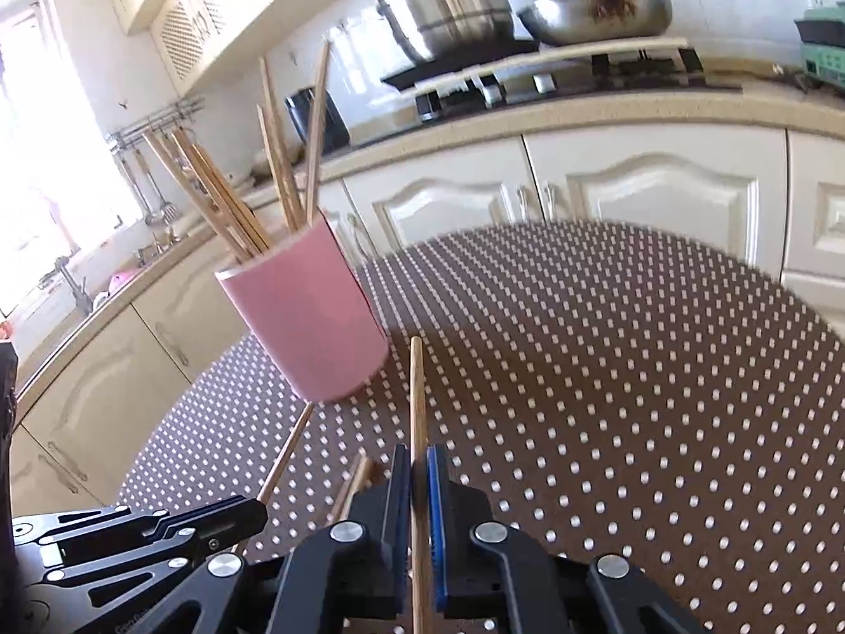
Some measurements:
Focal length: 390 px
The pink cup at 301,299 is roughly 0.076 meters across.
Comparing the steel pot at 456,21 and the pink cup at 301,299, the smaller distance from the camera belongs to the pink cup.
